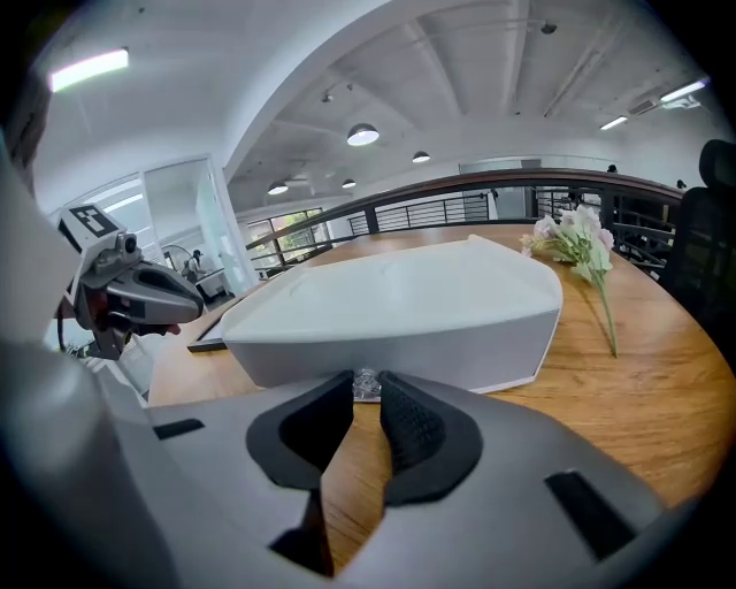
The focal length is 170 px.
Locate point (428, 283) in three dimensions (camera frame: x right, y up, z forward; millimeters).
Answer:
(43, 5, 123)

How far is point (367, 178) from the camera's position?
525.1 centimetres

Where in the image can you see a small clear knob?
(362, 382)

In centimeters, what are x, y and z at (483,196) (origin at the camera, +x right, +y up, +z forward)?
(332.9, 275.8, 415.5)

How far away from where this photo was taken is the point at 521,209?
383.3 centimetres

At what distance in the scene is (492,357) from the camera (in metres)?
0.084

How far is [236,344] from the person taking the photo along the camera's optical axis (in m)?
0.115

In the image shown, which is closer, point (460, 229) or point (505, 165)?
point (460, 229)

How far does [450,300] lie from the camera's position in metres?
0.105

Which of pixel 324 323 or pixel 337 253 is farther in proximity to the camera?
pixel 337 253

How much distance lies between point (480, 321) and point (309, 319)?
111mm

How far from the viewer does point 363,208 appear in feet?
3.346

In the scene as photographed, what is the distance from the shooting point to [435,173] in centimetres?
447.4

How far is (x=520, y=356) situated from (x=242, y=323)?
0.212 m

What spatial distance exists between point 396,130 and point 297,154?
8.984ft

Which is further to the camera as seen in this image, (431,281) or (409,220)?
(409,220)

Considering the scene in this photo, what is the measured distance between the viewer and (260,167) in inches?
142.99

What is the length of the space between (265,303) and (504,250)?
0.227 meters
